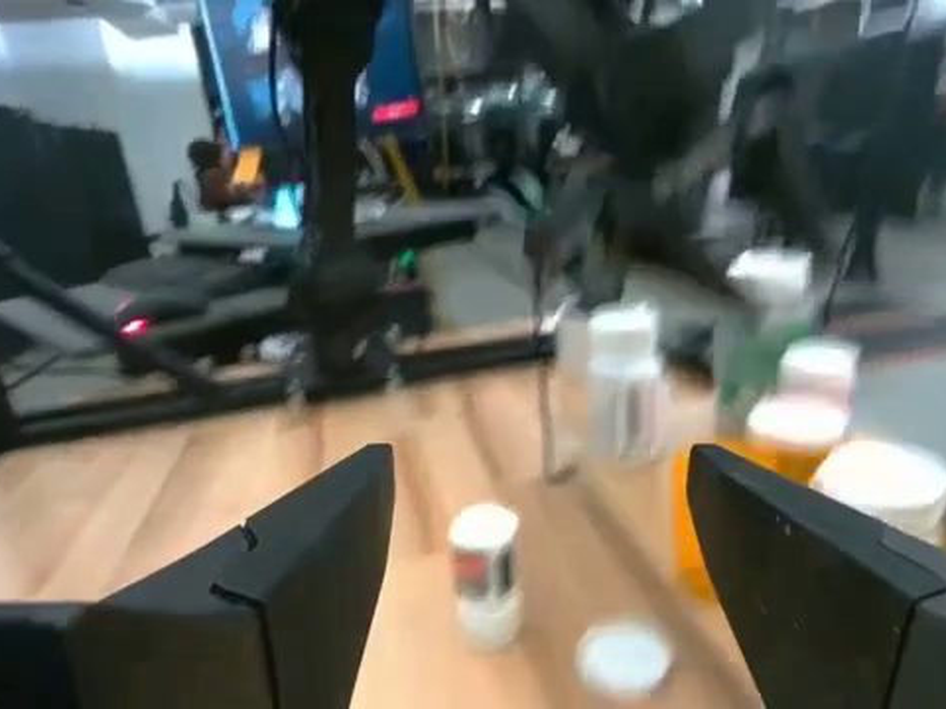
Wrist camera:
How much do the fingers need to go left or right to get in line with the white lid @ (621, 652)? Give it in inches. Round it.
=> right: 2
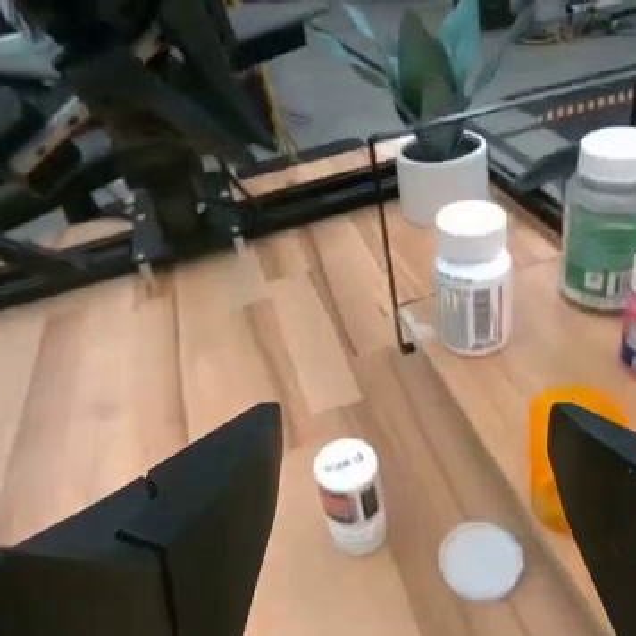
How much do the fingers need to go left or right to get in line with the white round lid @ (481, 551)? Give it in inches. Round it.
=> right: 2
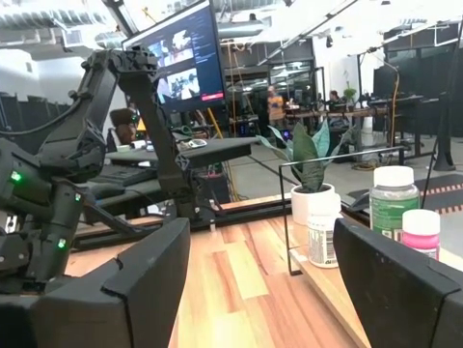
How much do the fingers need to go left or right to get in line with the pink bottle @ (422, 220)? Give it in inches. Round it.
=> right: 8
